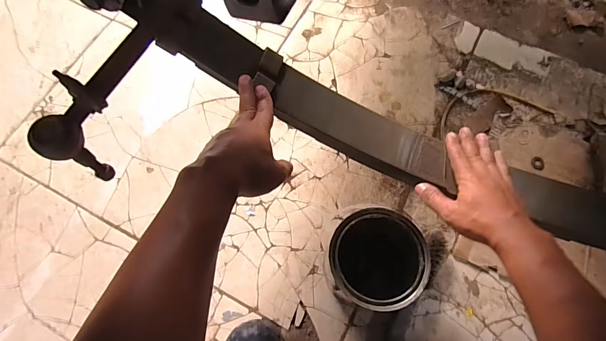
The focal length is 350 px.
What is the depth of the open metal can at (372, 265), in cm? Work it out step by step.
Endpoints: (379, 206), (379, 312)
True size ≈ 18.3 cm
Size in the image = 312 - 206 = 106 px
Distance from the camera = focal length × true size / size in the image = 350 × 18.3 / 106 = 60.4 cm
